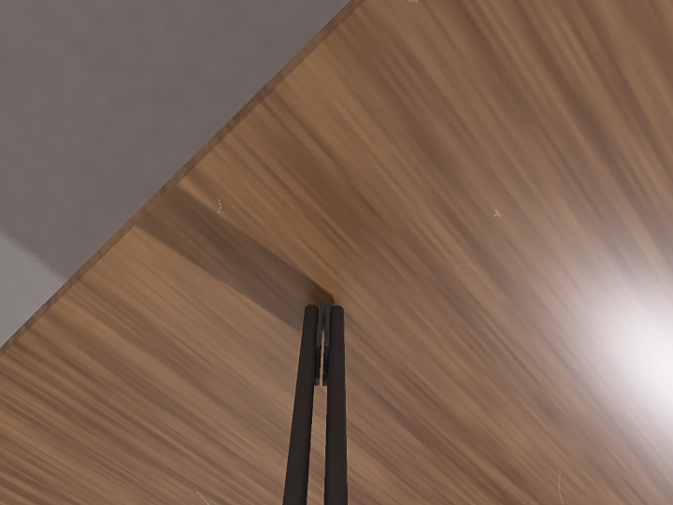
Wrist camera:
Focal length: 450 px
What depth does the camera see point (439, 345) at?
Looking through the camera, point (439, 345) is about 132 mm away.
Distance from camera to point (195, 69) minus distance to point (289, 151): what is it?
The depth of point (195, 69) exceeds that of point (289, 151) by 719 mm.
Find the distance between point (545, 61) and the camera.
By my estimate, point (545, 61) is 98 mm from the camera.
does point (234, 450) sit further than 300 mm away from the lens
No
What depth would a depth sensor at the camera report for point (309, 210)?
In this image, the depth of point (309, 210) is roughly 113 mm.
So how far away from us is point (16, 204) in this picture?
The camera sees point (16, 204) at a depth of 940 mm.
Distance from point (309, 210) to point (195, 69)?
Measured point to point, point (195, 69) and point (309, 210) are 820 mm apart.
how far between point (439, 345) and point (234, 450)
Between point (439, 345) and point (234, 450), the distance is 78 mm.
